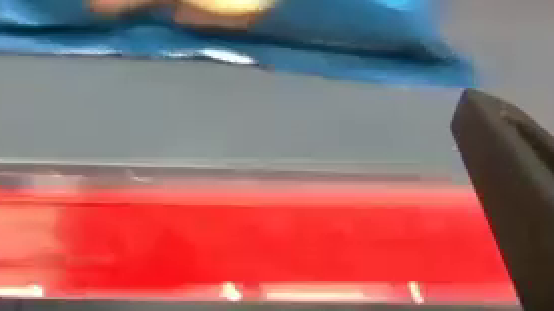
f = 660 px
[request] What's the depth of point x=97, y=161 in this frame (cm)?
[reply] 21.0 centimetres.
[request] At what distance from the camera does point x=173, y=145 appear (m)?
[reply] 0.221 metres.
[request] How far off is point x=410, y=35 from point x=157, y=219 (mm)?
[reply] 118 millimetres.
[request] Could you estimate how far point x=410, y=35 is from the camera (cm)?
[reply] 25.6 centimetres.
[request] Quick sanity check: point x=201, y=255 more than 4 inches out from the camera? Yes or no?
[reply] Yes.
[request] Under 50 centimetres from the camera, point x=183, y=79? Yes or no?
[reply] Yes.
